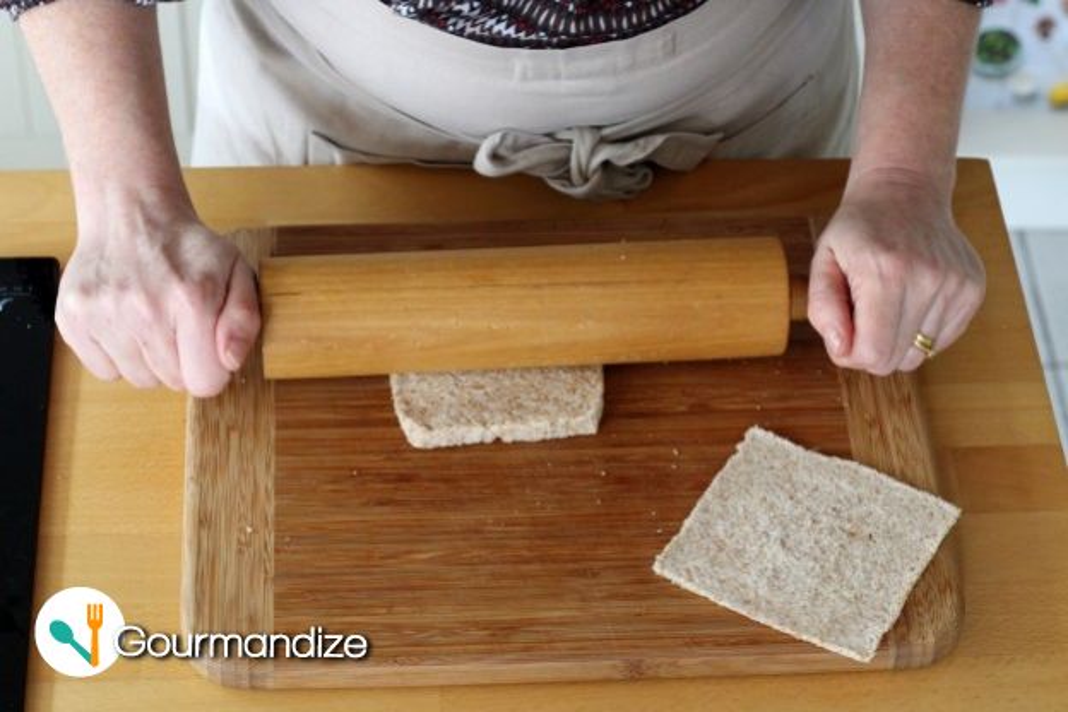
Given 66 cm, is the flattened bread slice at (806, 545) nearer the camera than that? Format: JSON
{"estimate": false}
How far is the rolling pin at (528, 305) away from the flattened bread slice at (806, 545), in centimetres? Roughly is fine. Format: JSON
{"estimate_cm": 18}
Calculate the distance from point (365, 122) to the bamboo cutting board at (517, 509). Use centimetres. Roughly is fine. Format: JSON
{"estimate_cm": 26}
How much distance separates the camera from the rolling pin, in centimetres? Roughly is fine. Format: JSON
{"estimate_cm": 108}
What's the distance to point (380, 302) from the camera position, in centimetres? Roughly is fine. Format: JSON
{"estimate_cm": 108}
If I'm looking through this camera, how far away is the bamboo cutting board, in centimetres? Roughly is fine. Format: JSON
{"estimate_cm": 105}
